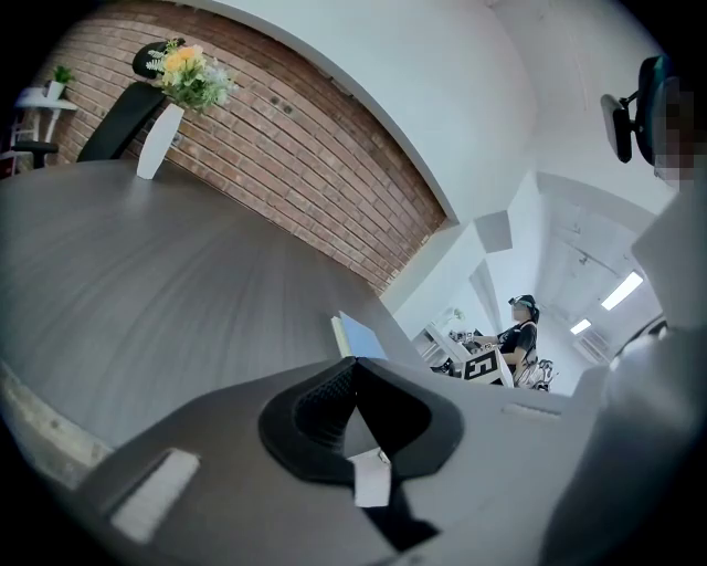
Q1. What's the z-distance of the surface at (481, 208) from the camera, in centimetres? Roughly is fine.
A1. 82 centimetres

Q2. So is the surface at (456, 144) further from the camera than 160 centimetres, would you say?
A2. No

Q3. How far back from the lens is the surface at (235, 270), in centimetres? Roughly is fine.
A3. 29 centimetres

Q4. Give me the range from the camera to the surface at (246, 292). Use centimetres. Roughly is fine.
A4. 27 centimetres

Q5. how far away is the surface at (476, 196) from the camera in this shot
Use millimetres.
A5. 832 millimetres

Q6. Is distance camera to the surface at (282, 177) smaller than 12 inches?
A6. No

